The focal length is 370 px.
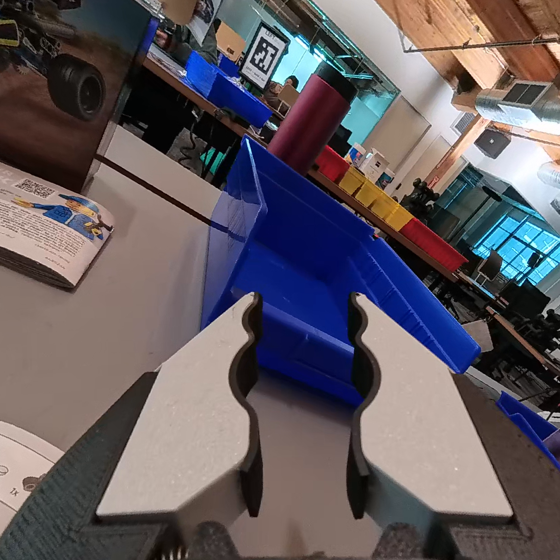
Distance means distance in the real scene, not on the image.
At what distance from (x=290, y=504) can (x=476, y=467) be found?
0.490 ft

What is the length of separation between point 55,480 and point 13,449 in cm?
7.7

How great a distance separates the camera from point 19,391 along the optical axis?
15.7 cm

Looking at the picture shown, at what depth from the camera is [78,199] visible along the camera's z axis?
0.295 m

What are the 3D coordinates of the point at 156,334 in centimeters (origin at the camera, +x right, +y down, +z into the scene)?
(-7.6, 3.6, 23.7)

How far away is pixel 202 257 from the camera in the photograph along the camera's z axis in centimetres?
37.4

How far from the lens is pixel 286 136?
488 millimetres

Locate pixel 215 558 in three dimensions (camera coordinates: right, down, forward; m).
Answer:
(-0.009, 0.039, 0.048)

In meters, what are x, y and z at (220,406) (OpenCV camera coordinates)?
(-0.013, 0.029, 0.081)

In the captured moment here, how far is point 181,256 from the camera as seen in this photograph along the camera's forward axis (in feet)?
1.141

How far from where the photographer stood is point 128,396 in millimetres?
85

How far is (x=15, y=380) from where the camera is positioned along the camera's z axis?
0.160 meters

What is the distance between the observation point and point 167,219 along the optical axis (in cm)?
39.4

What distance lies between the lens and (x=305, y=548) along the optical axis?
16.6 cm
